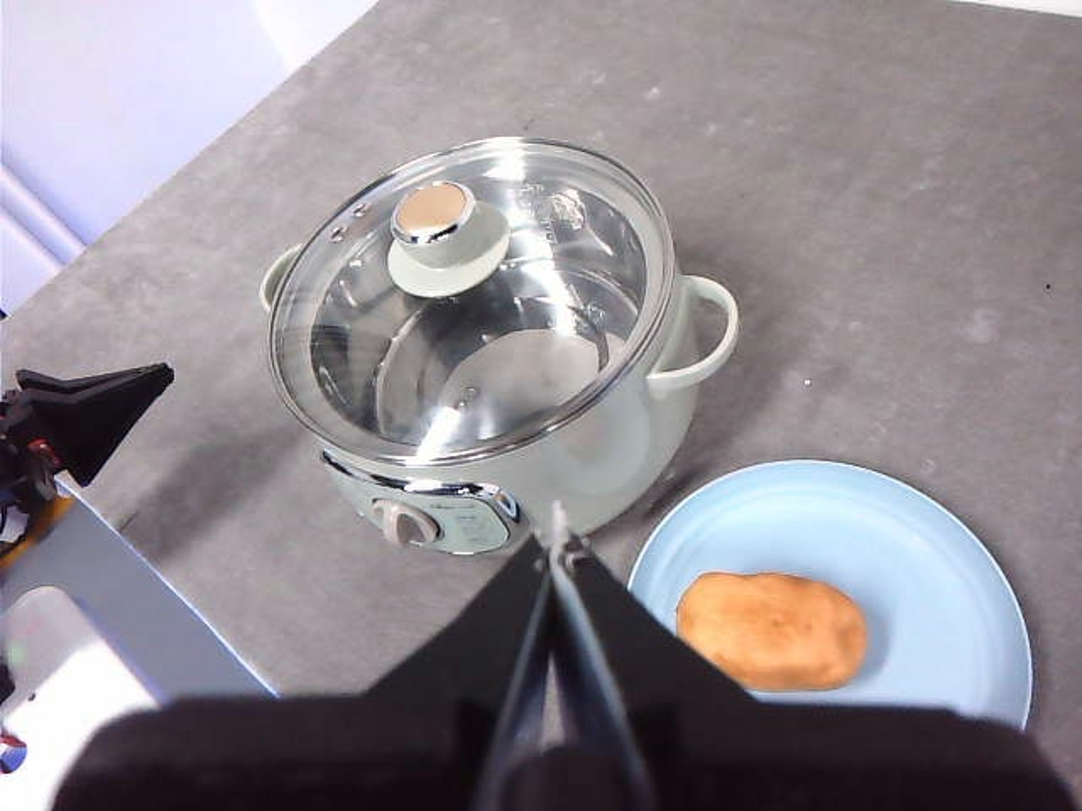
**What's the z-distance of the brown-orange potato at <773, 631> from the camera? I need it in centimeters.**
Approximately 37.3 cm

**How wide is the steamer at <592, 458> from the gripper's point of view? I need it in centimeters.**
Approximately 23.8 cm

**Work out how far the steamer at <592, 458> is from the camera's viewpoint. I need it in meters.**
Approximately 0.410 m

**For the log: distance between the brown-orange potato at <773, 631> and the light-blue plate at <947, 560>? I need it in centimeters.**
Approximately 11.7 cm

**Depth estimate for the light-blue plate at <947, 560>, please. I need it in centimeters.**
Approximately 41.5 cm

